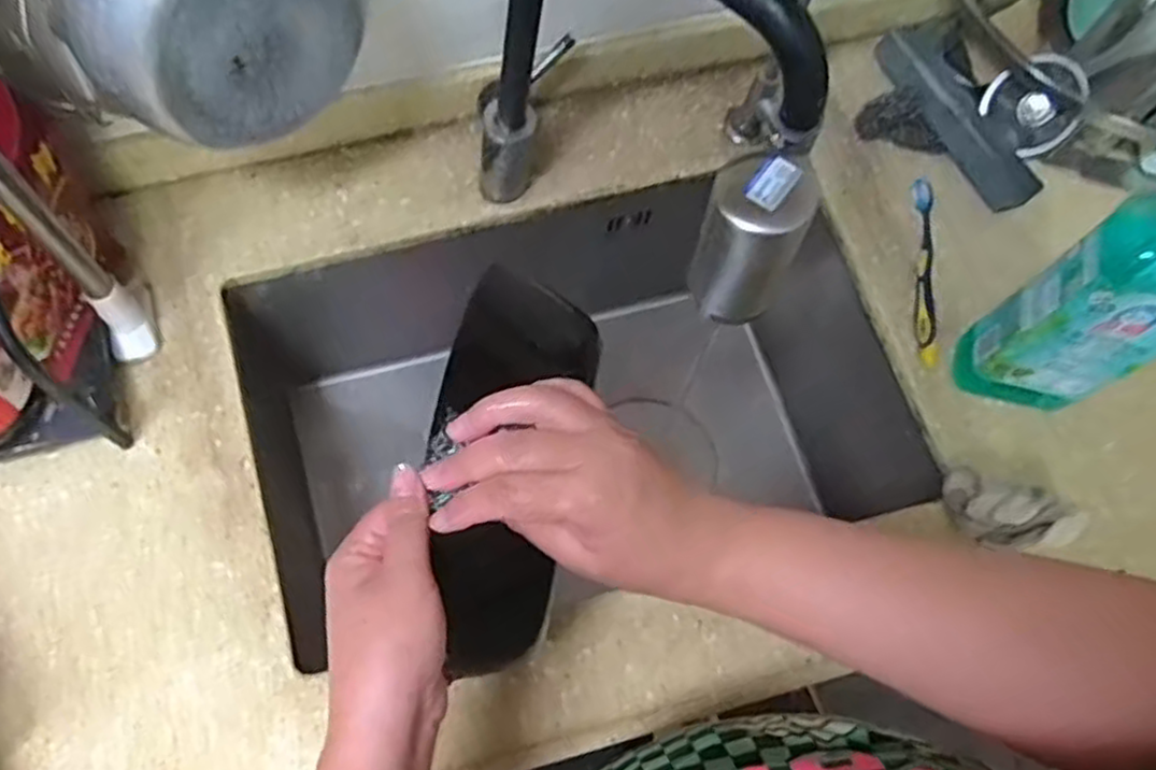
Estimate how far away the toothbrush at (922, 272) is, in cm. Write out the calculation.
Edge pixels: (922, 178), (926, 365)
True size across the view: about 16.6 cm
Size in the image = sqrt((926 - 922)^2 + (365 - 178)^2) = 187 px
Focal length: about 780 px
Depth = focal length * true size / size in the image = 780 * 16.6 / 187 = 69.2 cm
